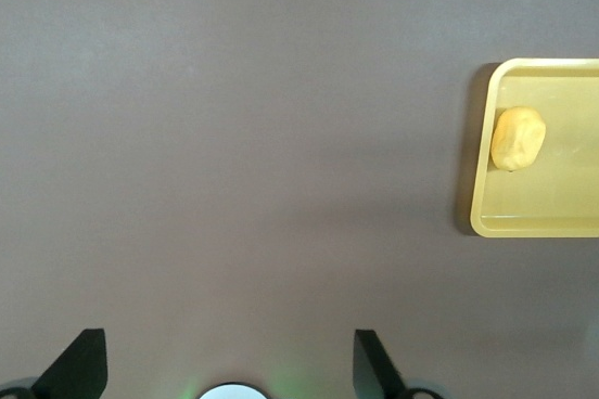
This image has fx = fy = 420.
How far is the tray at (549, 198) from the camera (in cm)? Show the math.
Physical size ≈ 26.4 cm
Opposite edges: (536, 59), (536, 236)
Size in pixels = 236 - 59 = 177 px
Depth = focal length · physical size / size in pixels = 420 · 26.4 / 177 = 62.6 cm
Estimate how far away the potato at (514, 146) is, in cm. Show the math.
Physical size ≈ 9.0 cm
Opposite edges: (507, 170), (528, 108)
Size in pixels = √((528 - 507)² + (170 - 108)²) = 65 px
Depth = focal length · physical size / size in pixels = 420 · 9.0 / 65 = 58.2 cm
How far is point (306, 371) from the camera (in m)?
0.721
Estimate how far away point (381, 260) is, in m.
0.672
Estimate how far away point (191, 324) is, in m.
0.699
